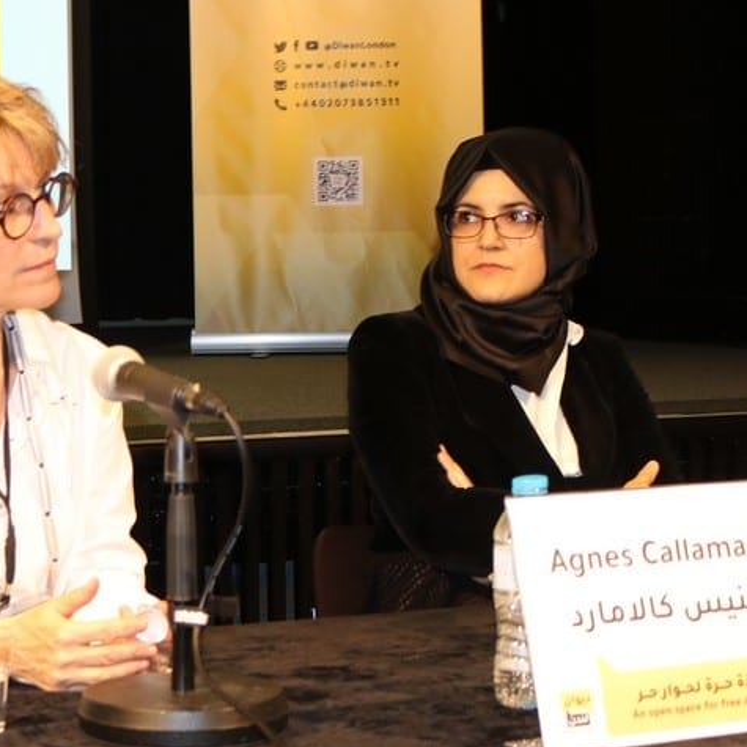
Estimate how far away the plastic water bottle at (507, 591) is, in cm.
157.7
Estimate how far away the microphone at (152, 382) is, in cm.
151.4
